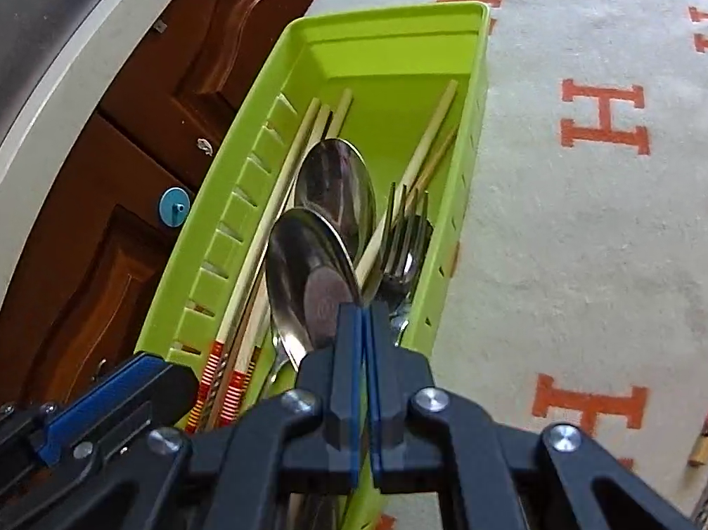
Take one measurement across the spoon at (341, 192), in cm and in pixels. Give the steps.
Physical size ≈ 4.6 cm
Opposite edges: (305, 157), (374, 225)
Size in pixels = sqrt((374 - 305)^2 + (225 - 157)^2) = 97 px
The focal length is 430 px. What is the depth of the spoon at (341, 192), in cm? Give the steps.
Distance = focal length * physical size / size in pixels = 430 * 4.6 / 97 = 20.4 cm
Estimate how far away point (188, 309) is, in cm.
18.4
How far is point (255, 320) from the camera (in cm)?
19.2
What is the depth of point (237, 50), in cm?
42.6
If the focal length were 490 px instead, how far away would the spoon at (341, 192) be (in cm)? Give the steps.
Distance = focal length * physical size / size in pixels = 490 * 4.6 / 97 = 23.2 cm
